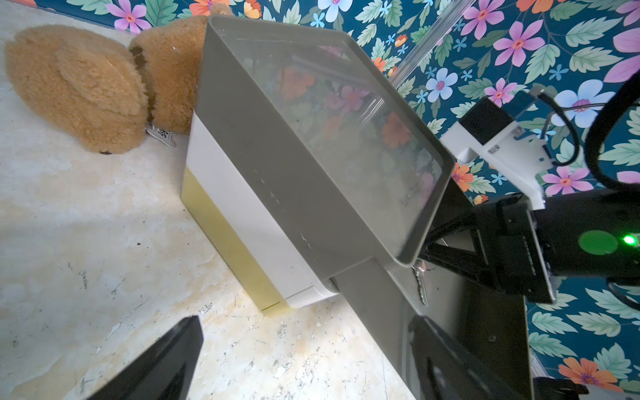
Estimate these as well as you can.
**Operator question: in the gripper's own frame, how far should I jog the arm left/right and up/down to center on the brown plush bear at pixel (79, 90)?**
left: 8.4 inches and up: 3.2 inches

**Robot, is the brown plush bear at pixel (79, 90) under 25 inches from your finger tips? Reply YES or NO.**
YES

